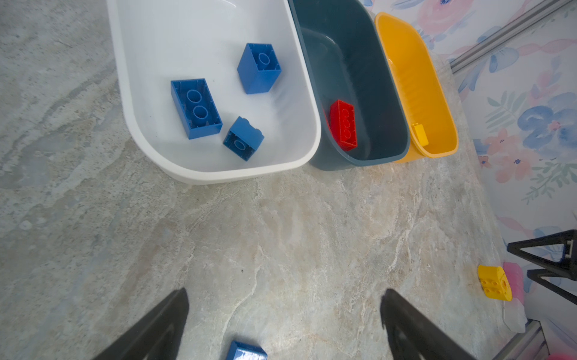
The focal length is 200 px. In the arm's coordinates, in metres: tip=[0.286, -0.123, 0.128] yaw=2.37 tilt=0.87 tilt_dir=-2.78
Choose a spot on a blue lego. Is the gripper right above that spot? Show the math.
Blue lego: pixel (259, 68)
Going straight down, the gripper lands at: (225, 276)
Gap right in the image ≈ 0.011 m
Gap up in the image ≈ 0.202 m
Image right, in the arm's axes = (cos(yaw), sin(yaw)) = (cos(2.37), sin(2.37)) = (-0.717, 0.697)
Image up, in the arm's axes = (-sin(yaw), cos(yaw)) = (-0.697, -0.717)
Move = gap right × image right + gap up × image up = 0.011 × (-0.717, 0.697) + 0.202 × (-0.697, -0.717) = (-0.149, -0.137) m
New position = tip + move = (0.286, -0.123) + (-0.149, -0.137) = (0.137, -0.260) m
Distance to move = √((-0.149)² + (-0.137)²) = 0.202 m
Lined up (within 0.02 m)? 0.202 ≥ 0.02, so no
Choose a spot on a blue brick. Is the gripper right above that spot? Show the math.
Blue brick: pixel (243, 140)
Going straight down, the gripper lands at: (225, 276)
Gap right in the image ≈ 0.000 m
Gap up in the image ≈ 0.119 m
Image right, in the arm's axes = (cos(yaw), sin(yaw)) = (cos(2.37), sin(2.37)) = (-0.717, 0.697)
Image up, in the arm's axes = (-sin(yaw), cos(yaw)) = (-0.697, -0.717)
Move = gap right × image right + gap up × image up = 0.000 × (-0.717, 0.697) + 0.119 × (-0.697, -0.717) = (-0.083, -0.085) m
New position = tip + move = (0.286, -0.123) + (-0.083, -0.085) = (0.203, -0.208) m
Distance to move = √((-0.083)² + (-0.085)²) = 0.119 m
Lined up (within 0.02 m)? 0.119 ≥ 0.02, so no
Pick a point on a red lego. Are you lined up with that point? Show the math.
Red lego: pixel (343, 126)
Going straight down, the gripper lands at: (225, 276)
Gap right in the image ≈ 0.147 m
Gap up in the image ≈ 0.181 m
Image right, in the arm's axes = (cos(yaw), sin(yaw)) = (cos(2.37), sin(2.37)) = (-0.717, 0.697)
Image up, in the arm's axes = (-sin(yaw), cos(yaw)) = (-0.697, -0.717)
Move = gap right × image right + gap up × image up = 0.147 × (-0.717, 0.697) + 0.181 × (-0.697, -0.717) = (-0.232, -0.027) m
New position = tip + move = (0.286, -0.123) + (-0.232, -0.027) = (0.054, -0.150) m
Distance to move = √((-0.232)² + (-0.027)²) = 0.234 m
Lined up (within 0.02 m)? 0.234 ≥ 0.02, so no
